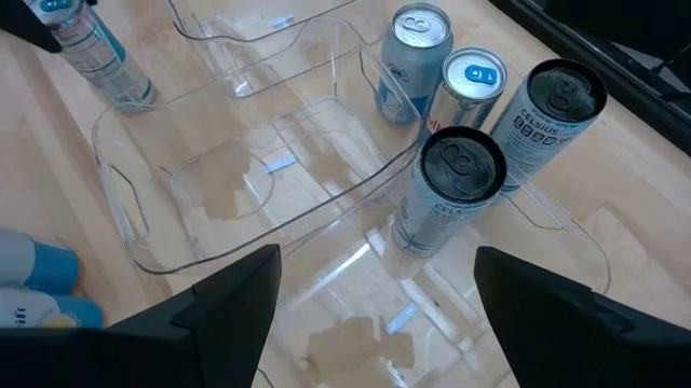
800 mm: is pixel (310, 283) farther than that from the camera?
No

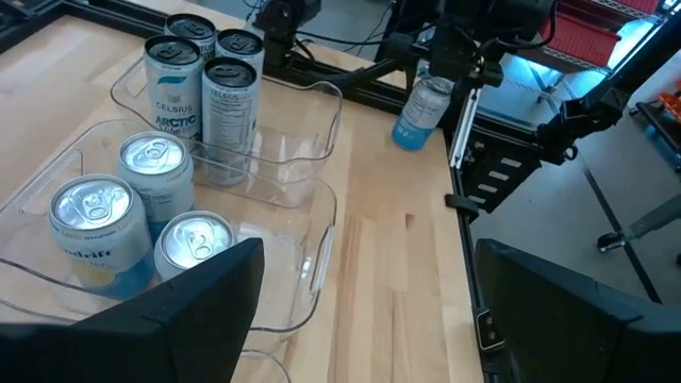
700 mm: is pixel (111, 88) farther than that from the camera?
No

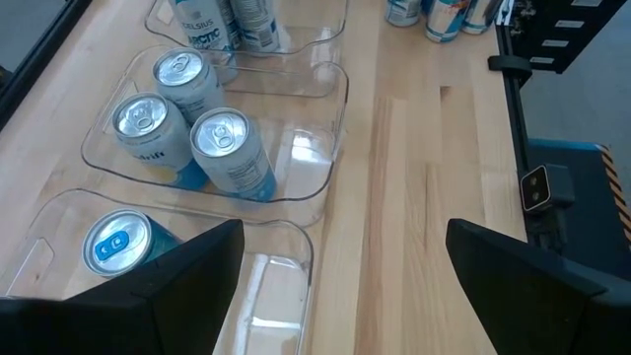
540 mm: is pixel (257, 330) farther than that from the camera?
No

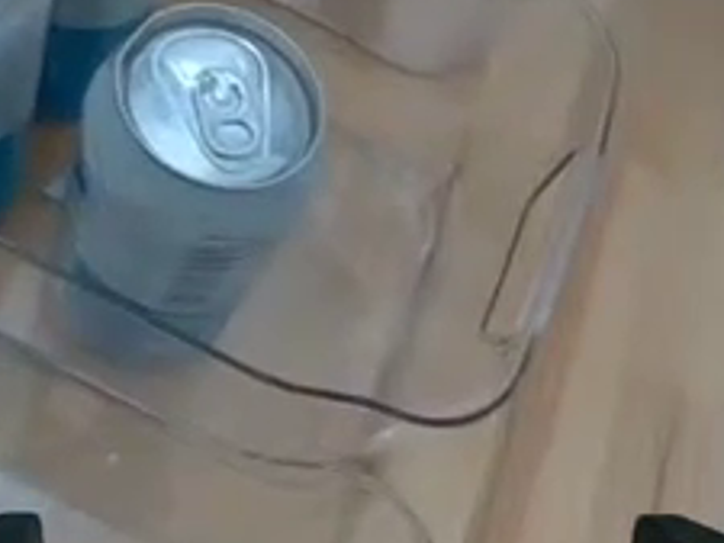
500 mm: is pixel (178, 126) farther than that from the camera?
No

